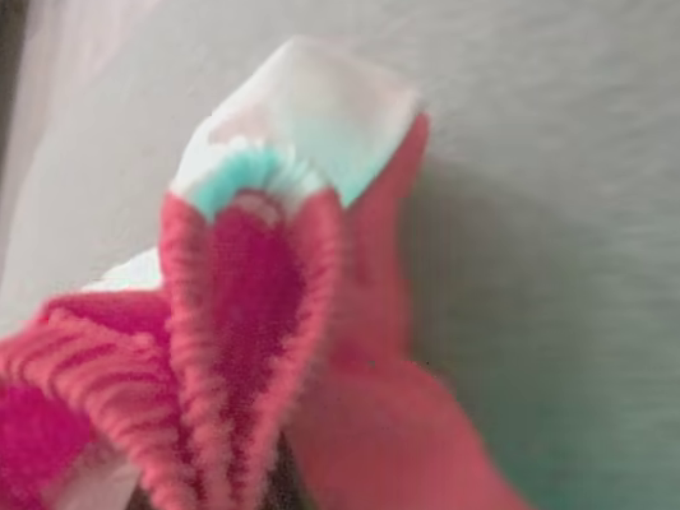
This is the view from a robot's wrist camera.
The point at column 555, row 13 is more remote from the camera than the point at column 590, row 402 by 3.8 centimeters.
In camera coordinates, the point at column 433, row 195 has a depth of 18.9 centimeters.
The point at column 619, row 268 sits 14.8 centimeters from the camera.
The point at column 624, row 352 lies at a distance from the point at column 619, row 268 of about 1.8 centimeters.
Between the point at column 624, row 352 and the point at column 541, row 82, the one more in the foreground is the point at column 624, row 352.
